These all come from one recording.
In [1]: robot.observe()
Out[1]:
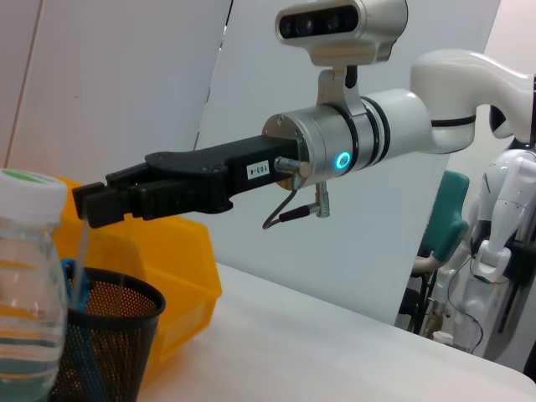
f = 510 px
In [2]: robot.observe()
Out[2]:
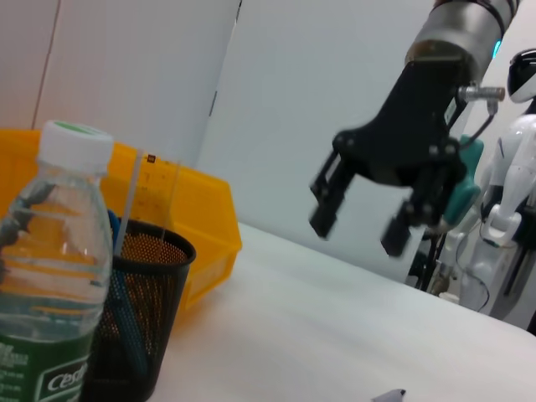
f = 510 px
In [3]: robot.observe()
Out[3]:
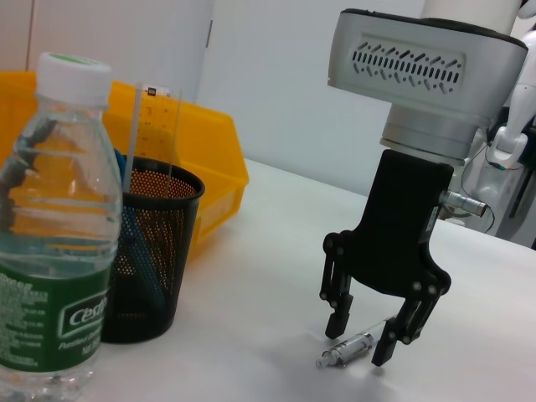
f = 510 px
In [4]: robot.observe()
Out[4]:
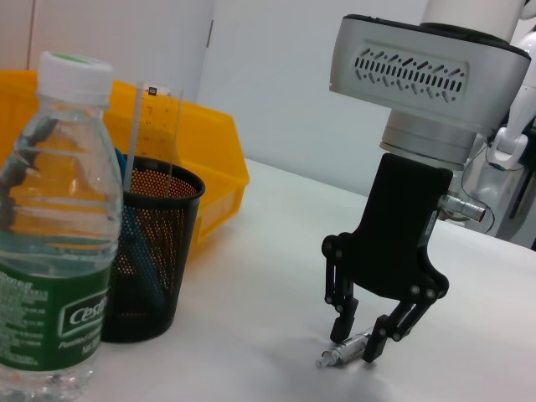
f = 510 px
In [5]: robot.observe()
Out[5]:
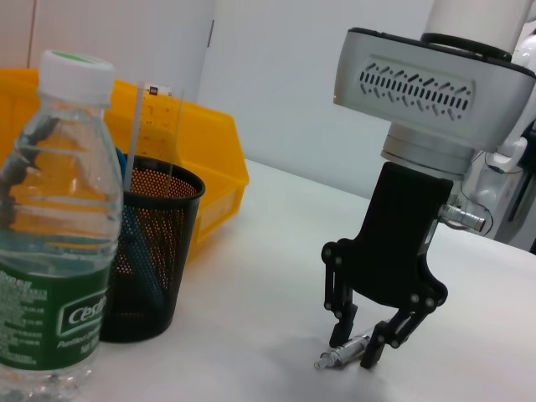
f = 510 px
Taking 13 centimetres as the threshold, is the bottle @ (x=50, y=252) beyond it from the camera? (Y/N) Y
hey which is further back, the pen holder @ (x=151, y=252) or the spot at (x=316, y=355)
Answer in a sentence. The spot at (x=316, y=355) is further.
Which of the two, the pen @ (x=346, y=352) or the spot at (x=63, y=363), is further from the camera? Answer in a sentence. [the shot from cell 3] The pen @ (x=346, y=352) sits farther back.
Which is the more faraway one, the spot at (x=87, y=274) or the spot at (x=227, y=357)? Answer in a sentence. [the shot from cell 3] The spot at (x=227, y=357) is the more distant one.
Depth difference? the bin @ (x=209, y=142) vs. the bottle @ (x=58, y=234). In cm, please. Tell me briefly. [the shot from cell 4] About 29.3 centimetres.
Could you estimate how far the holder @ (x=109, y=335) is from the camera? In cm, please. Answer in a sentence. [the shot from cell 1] It's roughly 28.8 centimetres from the lens.
